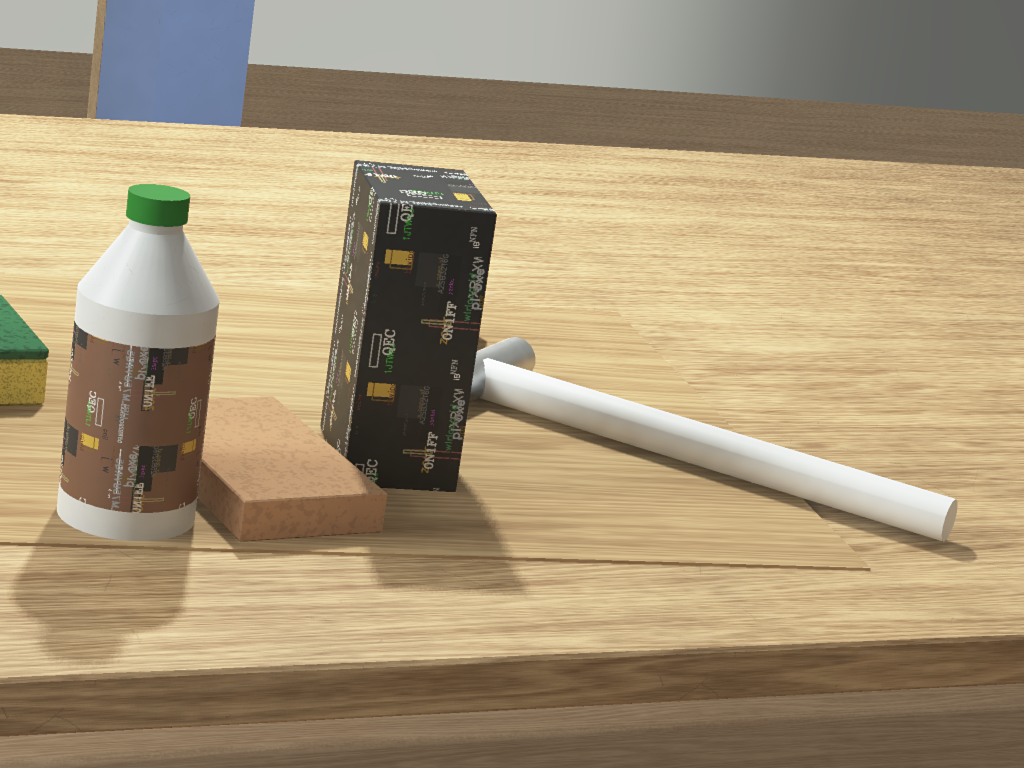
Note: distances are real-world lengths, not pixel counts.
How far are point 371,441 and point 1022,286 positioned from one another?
0.83m

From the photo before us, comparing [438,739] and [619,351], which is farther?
[438,739]

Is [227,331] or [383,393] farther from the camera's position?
[227,331]

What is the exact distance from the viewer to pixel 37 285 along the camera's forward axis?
1.56m

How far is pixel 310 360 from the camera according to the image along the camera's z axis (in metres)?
1.49

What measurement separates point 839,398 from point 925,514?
0.26m

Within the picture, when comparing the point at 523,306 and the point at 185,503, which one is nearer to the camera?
the point at 185,503

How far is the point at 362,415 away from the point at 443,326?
6.5 centimetres

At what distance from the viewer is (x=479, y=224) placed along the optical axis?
1.26m

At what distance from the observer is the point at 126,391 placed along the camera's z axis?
1.16 m

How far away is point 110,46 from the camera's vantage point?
12.748ft

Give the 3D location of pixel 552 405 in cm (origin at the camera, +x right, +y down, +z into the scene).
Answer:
(2.4, 1.3, 143.3)

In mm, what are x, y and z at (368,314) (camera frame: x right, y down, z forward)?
(-76, -37, 1264)

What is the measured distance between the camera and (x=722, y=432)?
1.40 metres

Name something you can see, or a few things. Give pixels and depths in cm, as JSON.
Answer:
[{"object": "hammer", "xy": [705, 444], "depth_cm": 139.2}]

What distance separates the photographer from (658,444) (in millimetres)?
1406

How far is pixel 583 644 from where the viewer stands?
3.759 feet

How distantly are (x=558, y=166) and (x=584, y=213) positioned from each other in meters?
0.16
